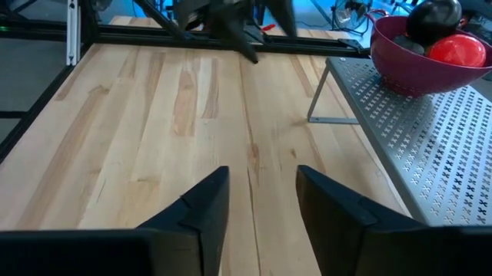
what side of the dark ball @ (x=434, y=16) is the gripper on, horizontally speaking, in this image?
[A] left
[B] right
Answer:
[A] left
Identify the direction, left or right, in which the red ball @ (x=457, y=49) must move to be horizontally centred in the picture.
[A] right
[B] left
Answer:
[B] left
